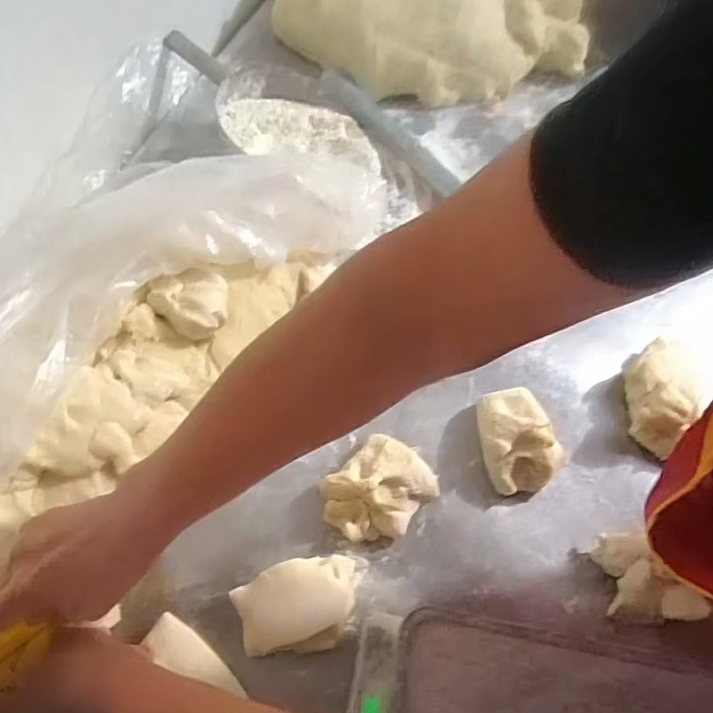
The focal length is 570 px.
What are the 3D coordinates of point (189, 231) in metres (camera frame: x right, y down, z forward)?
(-0.146, -0.103, 0.500)

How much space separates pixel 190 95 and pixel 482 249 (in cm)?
54.4

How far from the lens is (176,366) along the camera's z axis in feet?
1.58

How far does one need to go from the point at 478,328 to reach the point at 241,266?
29.9 cm

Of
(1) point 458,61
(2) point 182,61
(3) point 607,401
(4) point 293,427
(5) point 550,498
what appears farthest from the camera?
(1) point 458,61

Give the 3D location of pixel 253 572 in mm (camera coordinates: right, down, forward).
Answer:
(-90, 189, 467)

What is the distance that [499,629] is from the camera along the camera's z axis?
34.3 centimetres

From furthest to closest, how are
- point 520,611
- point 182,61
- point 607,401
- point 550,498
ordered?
point 182,61
point 607,401
point 550,498
point 520,611

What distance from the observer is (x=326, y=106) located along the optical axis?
2.383ft

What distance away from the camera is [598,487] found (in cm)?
52.0

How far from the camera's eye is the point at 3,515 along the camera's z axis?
1.277ft

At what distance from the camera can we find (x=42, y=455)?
1.335 feet

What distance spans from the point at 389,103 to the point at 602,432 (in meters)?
0.49

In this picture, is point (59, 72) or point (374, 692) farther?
point (59, 72)

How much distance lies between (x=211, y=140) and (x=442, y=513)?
53.1cm

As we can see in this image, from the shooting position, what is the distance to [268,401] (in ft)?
1.03

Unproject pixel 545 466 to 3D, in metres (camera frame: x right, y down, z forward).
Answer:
(0.160, 0.098, 0.499)

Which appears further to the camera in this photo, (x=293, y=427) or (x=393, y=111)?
(x=393, y=111)

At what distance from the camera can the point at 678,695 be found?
0.33 m

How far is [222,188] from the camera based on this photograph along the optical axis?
0.50 m

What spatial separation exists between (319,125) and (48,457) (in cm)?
48.6

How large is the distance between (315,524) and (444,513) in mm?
113

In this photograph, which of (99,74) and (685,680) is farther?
(99,74)
